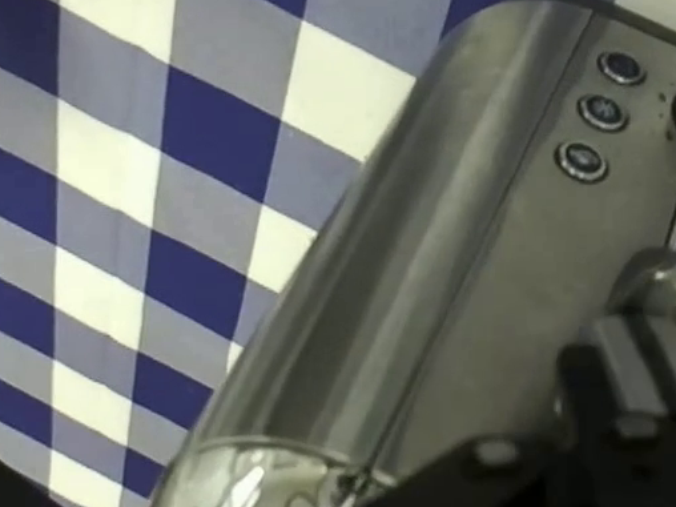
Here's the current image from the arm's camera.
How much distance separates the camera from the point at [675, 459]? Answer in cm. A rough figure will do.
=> The depth is 12 cm.
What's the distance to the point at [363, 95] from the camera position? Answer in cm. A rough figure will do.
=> The point at [363, 95] sits about 32 cm away.
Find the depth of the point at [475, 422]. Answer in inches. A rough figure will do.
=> Looks like 7 in.
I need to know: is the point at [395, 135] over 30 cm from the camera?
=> no
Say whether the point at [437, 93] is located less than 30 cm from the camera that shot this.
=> yes
